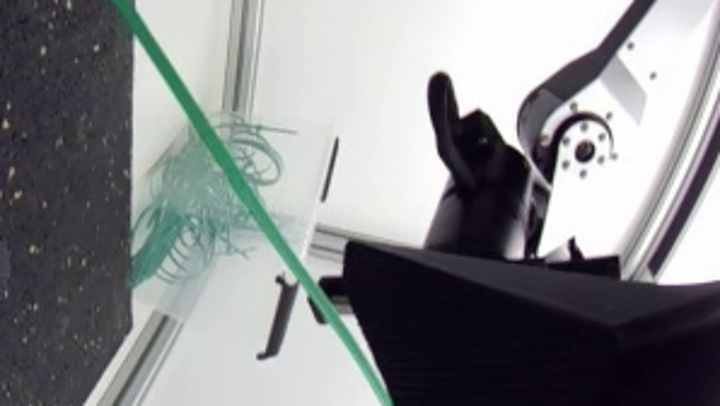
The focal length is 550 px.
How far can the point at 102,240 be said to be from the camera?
1.394 feet

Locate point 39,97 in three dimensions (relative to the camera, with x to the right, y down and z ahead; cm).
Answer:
(-18.2, -5.8, 27.2)

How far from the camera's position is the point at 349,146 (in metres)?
0.870

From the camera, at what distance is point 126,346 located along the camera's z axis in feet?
2.049

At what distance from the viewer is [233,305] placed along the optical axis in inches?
21.43

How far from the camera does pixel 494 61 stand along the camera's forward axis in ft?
2.561

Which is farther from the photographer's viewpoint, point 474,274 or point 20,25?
point 20,25

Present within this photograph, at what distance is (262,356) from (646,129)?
0.692 m

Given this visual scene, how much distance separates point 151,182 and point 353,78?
1.257 feet

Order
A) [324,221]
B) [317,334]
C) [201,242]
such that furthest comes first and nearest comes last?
[324,221] → [317,334] → [201,242]

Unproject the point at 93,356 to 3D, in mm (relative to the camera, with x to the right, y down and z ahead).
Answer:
(-245, 157, 473)

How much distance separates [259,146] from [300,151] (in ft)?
0.155

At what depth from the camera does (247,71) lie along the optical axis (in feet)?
2.532

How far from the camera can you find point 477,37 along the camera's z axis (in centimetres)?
76.3

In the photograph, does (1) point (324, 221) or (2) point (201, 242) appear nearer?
(2) point (201, 242)

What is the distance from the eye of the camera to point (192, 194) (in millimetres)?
513

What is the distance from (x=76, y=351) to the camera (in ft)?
1.400

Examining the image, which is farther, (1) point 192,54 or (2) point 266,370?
(2) point 266,370

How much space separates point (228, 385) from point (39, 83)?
0.535 m

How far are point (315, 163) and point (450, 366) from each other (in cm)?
51.4

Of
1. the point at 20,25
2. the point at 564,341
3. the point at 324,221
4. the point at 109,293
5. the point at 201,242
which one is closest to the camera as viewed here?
the point at 564,341

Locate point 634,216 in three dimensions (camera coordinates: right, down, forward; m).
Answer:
(0.505, 0.044, 0.913)
